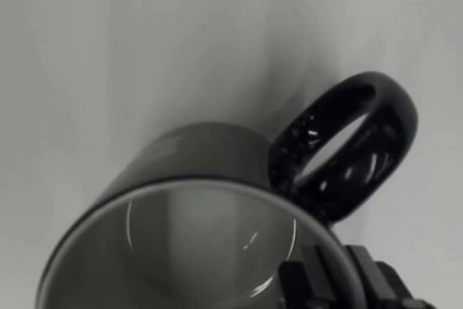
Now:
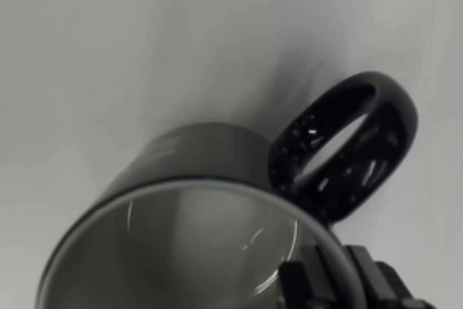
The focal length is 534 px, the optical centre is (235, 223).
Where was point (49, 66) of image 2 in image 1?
[166, 66]
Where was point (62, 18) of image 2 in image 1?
[173, 16]
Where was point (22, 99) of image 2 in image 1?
[143, 103]
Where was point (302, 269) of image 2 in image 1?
on the gripper
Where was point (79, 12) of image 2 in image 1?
[190, 7]
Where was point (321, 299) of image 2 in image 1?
on the gripper
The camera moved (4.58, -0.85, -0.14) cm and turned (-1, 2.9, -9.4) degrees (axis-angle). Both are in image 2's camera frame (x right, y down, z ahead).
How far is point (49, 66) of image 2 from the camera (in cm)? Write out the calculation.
Match in image 1: (166, 66)
Lens distortion: small
Corrected for the turn = (166, 66) rotated by (1, -2.9, 9.4) degrees = (166, 43)
Disparity in x = 166 - 49 = 117 px
Pixels from centre = 166 - 235 = -69 px
Depth = (focal length * move right - pixels from centre * move ahead) / disparity = (534 * 4.58 - (-69) * (-0.14)) / 117 = (2445.72 - 9.66) / 117 = 2436.06 / 117 = 20.8 cm
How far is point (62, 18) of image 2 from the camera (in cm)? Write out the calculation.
Match in image 1: (173, 16)
Lens distortion: small
Corrected for the turn = (173, 16) rotated by (1, -2.9, 9.4) degrees = (181, -6)
Disparity in x = 181 - 62 = 119 px
Pixels from centre = 181 - 235 = -54 px
Depth = (focal length * move right - pixels from centre * move ahead) / disparity = (534 * 4.58 - (-54) * (-0.14)) / 119 = (2445.72 - 7.56) / 119 = 2438.16 / 119 = 20.5 cm
